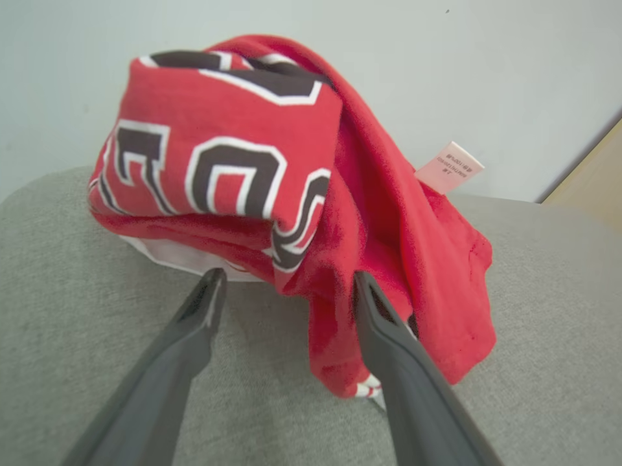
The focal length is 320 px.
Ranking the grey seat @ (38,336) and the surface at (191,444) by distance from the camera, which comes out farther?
Comparing the surface at (191,444) and the grey seat @ (38,336), the more distant object is the grey seat @ (38,336).
